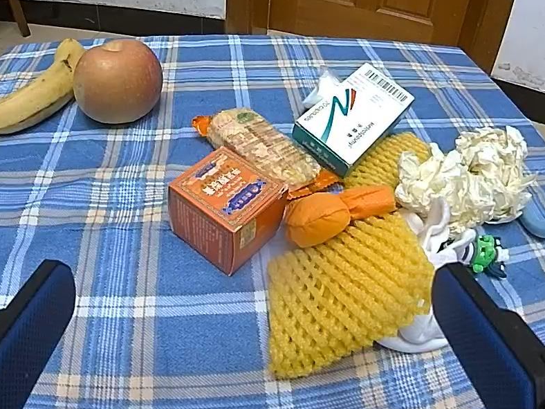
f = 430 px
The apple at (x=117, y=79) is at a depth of 29.5 centimeters.
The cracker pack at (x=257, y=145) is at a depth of 29.0 centimeters.
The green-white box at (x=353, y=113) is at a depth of 29.2 centimeters.
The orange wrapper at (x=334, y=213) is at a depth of 21.4 centimeters.
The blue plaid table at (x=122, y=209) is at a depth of 26.5 centimeters.
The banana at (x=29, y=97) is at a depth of 30.6 centimeters.
